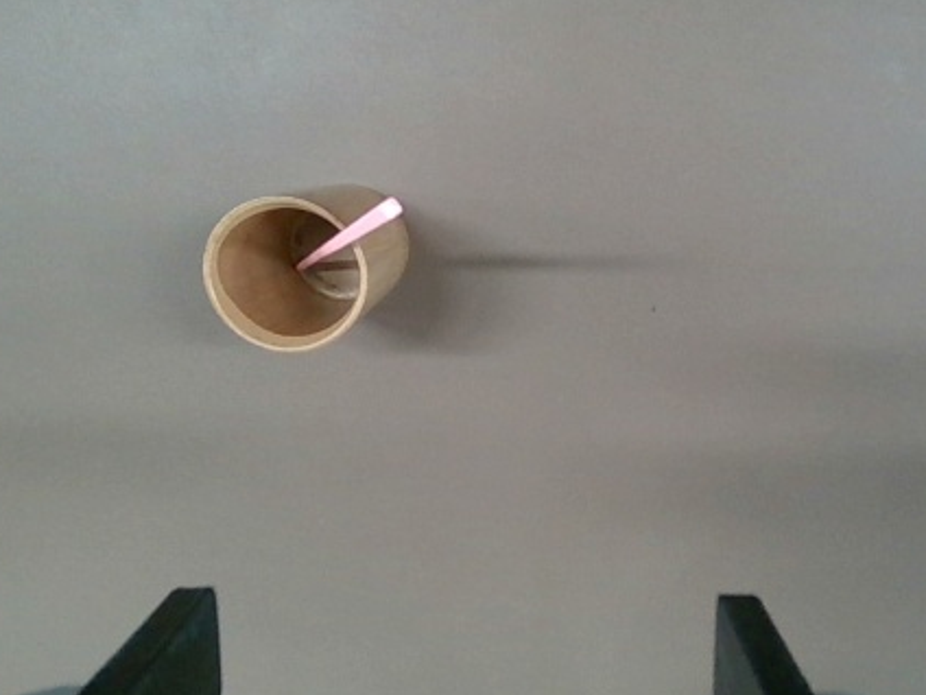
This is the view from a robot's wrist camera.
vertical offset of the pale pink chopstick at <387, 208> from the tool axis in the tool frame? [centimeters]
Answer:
up: 7.7 cm
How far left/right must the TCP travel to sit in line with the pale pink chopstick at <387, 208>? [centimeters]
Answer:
left: 6.6 cm
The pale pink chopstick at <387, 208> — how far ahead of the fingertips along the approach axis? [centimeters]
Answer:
about 31.3 cm
